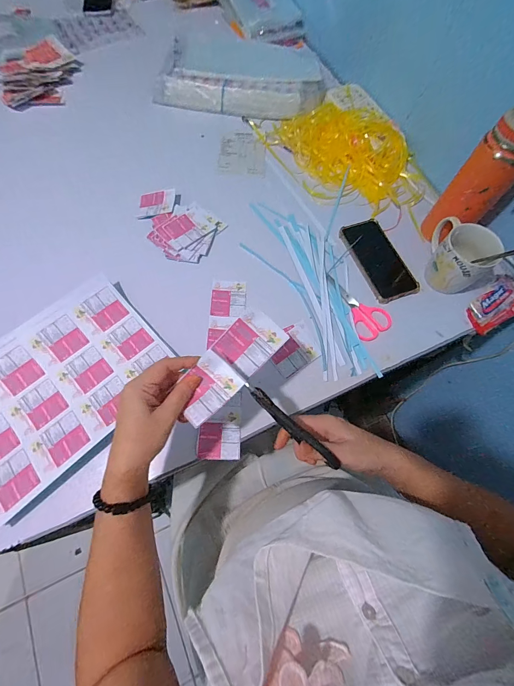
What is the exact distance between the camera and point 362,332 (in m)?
0.511

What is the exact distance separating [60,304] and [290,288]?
1.231ft

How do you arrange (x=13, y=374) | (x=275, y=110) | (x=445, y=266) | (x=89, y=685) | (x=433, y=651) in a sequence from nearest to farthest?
(x=433, y=651)
(x=89, y=685)
(x=13, y=374)
(x=445, y=266)
(x=275, y=110)

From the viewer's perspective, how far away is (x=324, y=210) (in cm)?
61.7

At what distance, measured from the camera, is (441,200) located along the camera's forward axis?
1.829 ft

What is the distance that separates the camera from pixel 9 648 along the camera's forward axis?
0.976 metres

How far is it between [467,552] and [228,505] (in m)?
0.355

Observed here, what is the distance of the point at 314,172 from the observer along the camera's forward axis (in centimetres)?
65.0

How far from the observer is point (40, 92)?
1.825 feet

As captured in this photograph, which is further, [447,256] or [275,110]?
[275,110]

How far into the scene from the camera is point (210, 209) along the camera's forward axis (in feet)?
1.996

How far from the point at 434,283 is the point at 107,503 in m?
0.577

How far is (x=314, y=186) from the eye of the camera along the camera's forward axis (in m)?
0.641

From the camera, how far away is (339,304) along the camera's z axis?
529 mm

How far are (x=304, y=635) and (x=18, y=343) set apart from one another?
0.507m

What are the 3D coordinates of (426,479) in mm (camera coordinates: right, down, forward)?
(197, 159, 361)

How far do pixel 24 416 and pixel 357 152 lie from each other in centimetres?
76.6

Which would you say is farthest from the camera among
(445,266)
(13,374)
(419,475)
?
(445,266)

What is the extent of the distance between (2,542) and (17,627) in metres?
1.019

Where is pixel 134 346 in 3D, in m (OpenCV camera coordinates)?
(-0.189, 0.006, 0.480)

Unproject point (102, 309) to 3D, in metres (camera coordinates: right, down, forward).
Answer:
(-0.248, -0.054, 0.498)

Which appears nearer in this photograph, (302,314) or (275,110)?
(302,314)

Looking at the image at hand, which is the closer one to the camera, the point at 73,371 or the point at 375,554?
the point at 375,554
